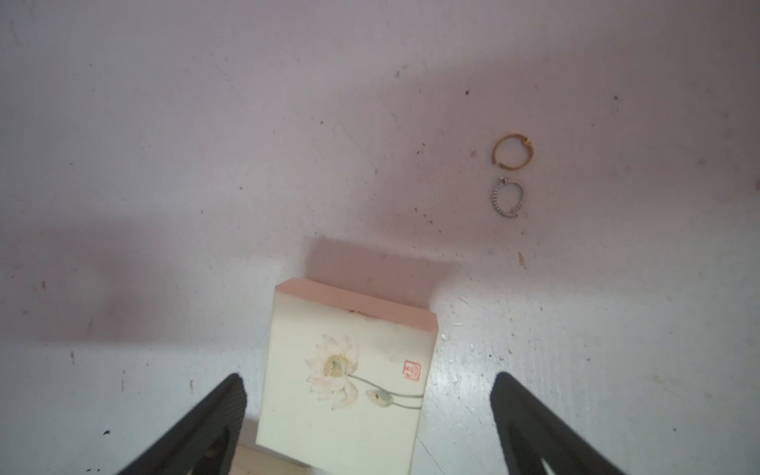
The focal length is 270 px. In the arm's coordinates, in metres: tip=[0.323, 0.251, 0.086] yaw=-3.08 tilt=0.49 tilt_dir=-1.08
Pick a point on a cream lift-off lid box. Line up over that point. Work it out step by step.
Cream lift-off lid box: at (350, 369)
Where the gripper would land: (388, 341)
Error right in the picture ≈ -0.021 m
Error up in the picture ≈ -0.017 m
Picture right, in the arm's axes = (cos(yaw), sin(yaw)) = (cos(-3.08), sin(-3.08)) = (-0.998, -0.062)
Picture up, in the arm's axes = (-sin(yaw), cos(yaw)) = (0.062, -0.998)
Move = error right · picture right + error up · picture up = -0.021 · (-0.998, -0.062) + (-0.017) · (0.062, -0.998) = (0.020, 0.018) m
Goal = tip + move = (0.323, 0.251) + (0.020, 0.018) = (0.343, 0.269) m
Length of the move = √(0.020² + 0.018²) = 0.027 m
Lined up to begin with (within 0.02 m)? 0.027 ≥ 0.02, so no
